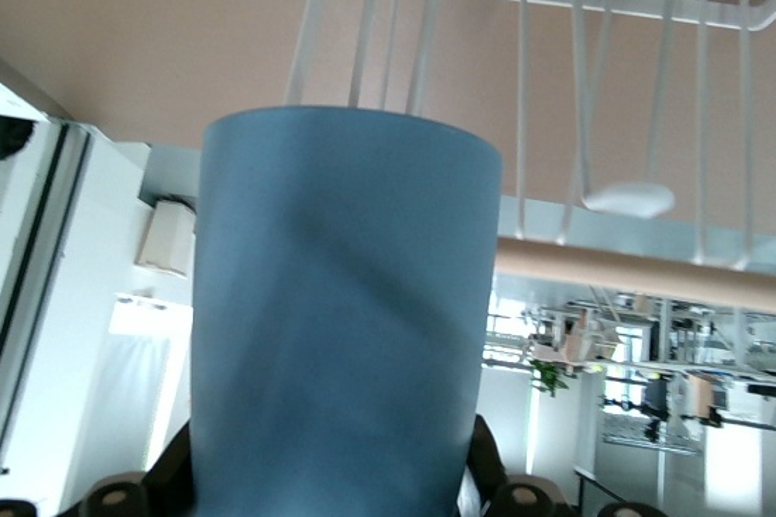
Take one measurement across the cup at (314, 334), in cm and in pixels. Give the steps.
Physical size ≈ 6.3 cm
Endpoints: (193, 328), (483, 344)
Apparent size = √((483 - 193)² + (344 - 328)²) = 290 px
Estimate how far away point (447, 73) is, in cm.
41.0
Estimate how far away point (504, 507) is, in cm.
10.6
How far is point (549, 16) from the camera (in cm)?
32.1
